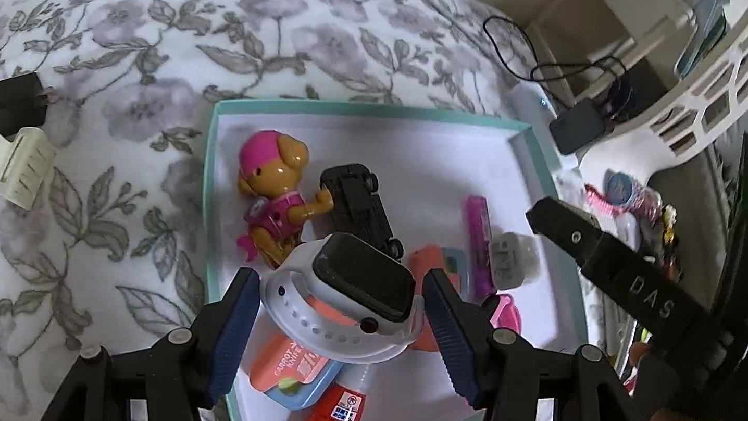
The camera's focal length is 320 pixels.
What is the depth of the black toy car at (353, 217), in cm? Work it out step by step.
Actual size ≈ 3.2 cm
Edge pixels: (334, 225), (383, 206)
Apparent size = √((383 − 334)² + (225 − 206)²) = 53 px
Distance from the camera = focal length × actual size ÷ apparent size = 320 × 3.2 ÷ 53 = 19.3 cm
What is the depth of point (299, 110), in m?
0.208
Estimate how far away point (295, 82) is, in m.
0.243
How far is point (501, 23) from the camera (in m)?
0.424
